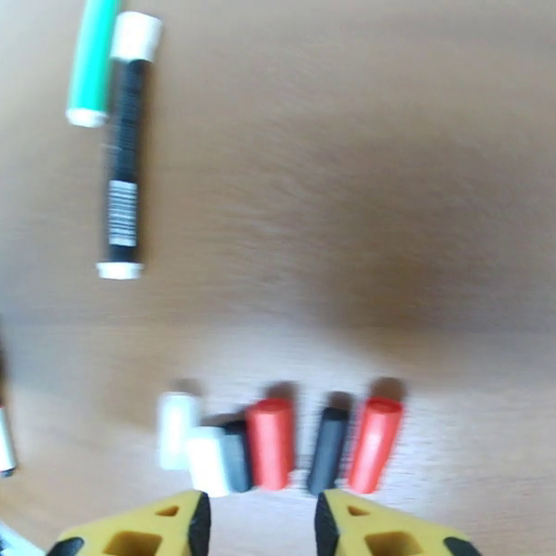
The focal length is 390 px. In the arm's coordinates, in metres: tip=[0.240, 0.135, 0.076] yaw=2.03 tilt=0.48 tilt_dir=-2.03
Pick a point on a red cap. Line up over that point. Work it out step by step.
Red cap: at (377, 431)
Spot straight below the gripper: (325, 416)
Error right in the image ≈ 0.021 m
Error up in the image ≈ -0.004 m
Image right, in the arm's axes = (cos(yaw), sin(yaw)) = (cos(2.03), sin(2.03)) = (-0.443, 0.896)
Image up, in the arm's axes = (-sin(yaw), cos(yaw)) = (-0.896, -0.443)
Move = error right * image right + error up * image up = 0.021 * (-0.443, 0.896) + (-0.004) * (-0.896, -0.443) = (-0.006, 0.021) m
New position = tip + move = (0.240, 0.135) + (-0.006, 0.021) = (0.234, 0.156) m
Length of the move = sqrt((-0.006)^2 + 0.021^2) = 0.022 m
Lined up before the move (within 0.02 m)? 0.022 >= 0.02, so no
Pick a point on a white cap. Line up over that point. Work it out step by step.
White cap: at (207, 464)
Spot straight below the gripper: (325, 416)
Error right in the image ≈ -0.053 m
Error up in the image ≈ -0.031 m
Image right, in the arm's axes = (cos(yaw), sin(yaw)) = (cos(2.03), sin(2.03)) = (-0.443, 0.896)
Image up, in the arm's axes = (-sin(yaw), cos(yaw)) = (-0.896, -0.443)
Move = error right * image right + error up * image up = -0.053 * (-0.443, 0.896) + (-0.031) * (-0.896, -0.443) = (0.051, -0.034) m
New position = tip + move = (0.240, 0.135) + (0.051, -0.034) = (0.291, 0.101) m
Length of the move = sqrt(0.051^2 + (-0.034)^2) = 0.061 m
Lined up before the move (within 0.02 m)? 0.061 >= 0.02, so no
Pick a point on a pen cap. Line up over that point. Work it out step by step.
Pen cap: at (178, 408)
Spot straight below the gripper: (325, 416)
Error right in the image ≈ -0.072 m
Error up in the image ≈ -0.009 m (measured parallel to the ground, though from here the point appears above the landing spot)
Image right, in the arm's axes = (cos(yaw), sin(yaw)) = (cos(2.03), sin(2.03)) = (-0.443, 0.896)
Image up, in the arm's axes = (-sin(yaw), cos(yaw)) = (-0.896, -0.443)
Move = error right * image right + error up * image up = -0.072 * (-0.443, 0.896) + (-0.009) * (-0.896, -0.443) = (0.040, -0.061) m
New position = tip + move = (0.240, 0.135) + (0.040, -0.061) = (0.280, 0.074) m
Length of the move = sqrt(0.040^2 + (-0.061)^2) = 0.073 m
Lined up before the move (within 0.02 m)? 0.073 >= 0.02, so no
